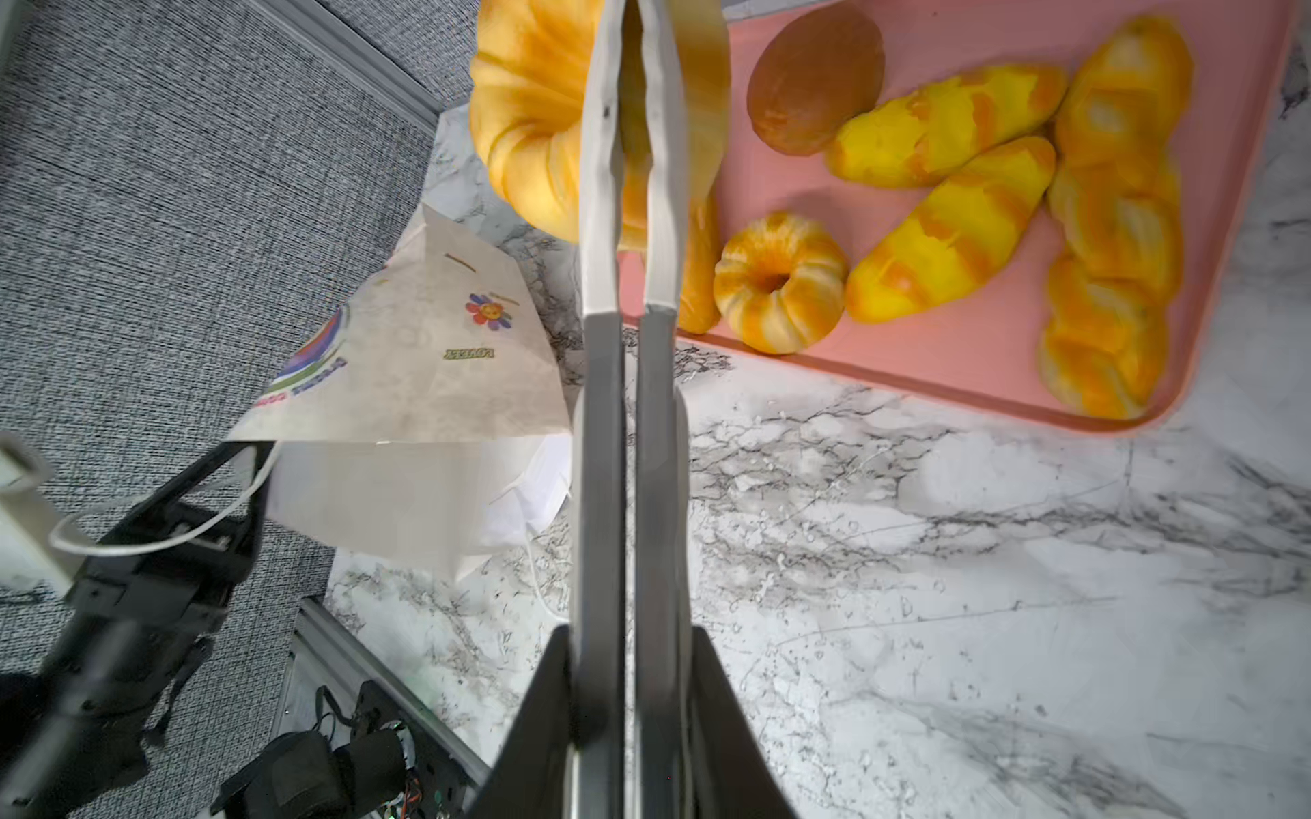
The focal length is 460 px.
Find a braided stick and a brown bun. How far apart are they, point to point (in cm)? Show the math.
Braided stick: pixel (1114, 212), depth ≈ 23.1 cm
Brown bun: pixel (816, 77), depth ≈ 31.8 cm
Gap in the image plane ≈ 16.7 cm
Depth gap = 31.8 - 23.1 = 8.7 cm
Distance = √(gap in the image plane² + depth gap²) = √(16.7² + 8.7²) = 18.8 cm
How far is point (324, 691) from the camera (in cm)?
53.9
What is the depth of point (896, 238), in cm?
28.2
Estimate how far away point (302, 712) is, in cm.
63.0
